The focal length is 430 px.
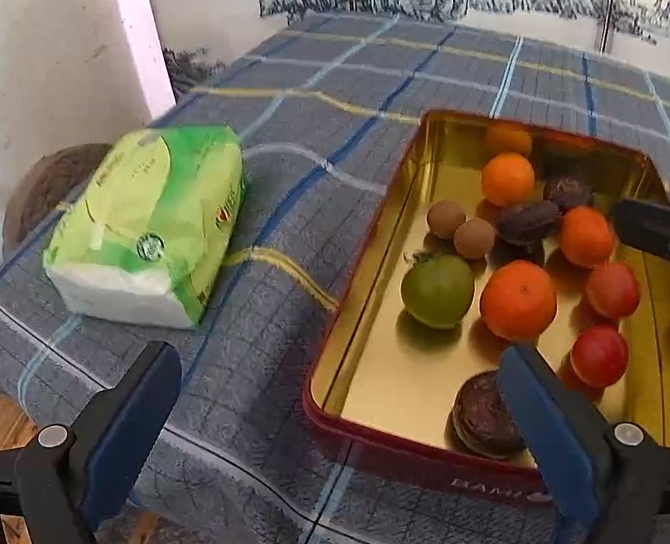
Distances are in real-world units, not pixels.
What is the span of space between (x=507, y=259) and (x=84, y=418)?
244mm

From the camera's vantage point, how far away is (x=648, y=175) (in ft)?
0.789

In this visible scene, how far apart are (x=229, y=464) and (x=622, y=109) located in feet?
1.673

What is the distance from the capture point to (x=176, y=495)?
0.165m

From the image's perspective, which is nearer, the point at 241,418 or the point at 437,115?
the point at 241,418

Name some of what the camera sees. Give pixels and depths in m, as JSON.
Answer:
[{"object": "green tomato", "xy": [437, 291], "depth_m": 0.206}, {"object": "green tissue pack", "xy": [148, 224], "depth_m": 0.220}, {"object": "gold-lined tin tray", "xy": [378, 333], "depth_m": 0.226}, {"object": "tablecloth", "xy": [273, 144], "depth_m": 0.335}]

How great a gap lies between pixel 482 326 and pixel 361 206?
0.121 metres

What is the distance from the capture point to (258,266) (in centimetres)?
23.3

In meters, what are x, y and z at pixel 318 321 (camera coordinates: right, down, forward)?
(-0.009, 0.027, 0.227)

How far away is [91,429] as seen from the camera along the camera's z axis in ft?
0.238

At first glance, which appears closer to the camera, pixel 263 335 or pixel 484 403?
pixel 484 403

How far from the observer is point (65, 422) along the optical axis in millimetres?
194

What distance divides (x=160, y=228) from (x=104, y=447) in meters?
0.173

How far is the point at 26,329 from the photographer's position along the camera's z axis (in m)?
0.235

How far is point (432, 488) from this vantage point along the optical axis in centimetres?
16.7

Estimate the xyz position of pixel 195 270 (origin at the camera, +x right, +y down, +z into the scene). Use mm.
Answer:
(-76, 0, 227)

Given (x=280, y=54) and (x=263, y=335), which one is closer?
(x=263, y=335)

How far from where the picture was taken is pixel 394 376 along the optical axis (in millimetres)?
210
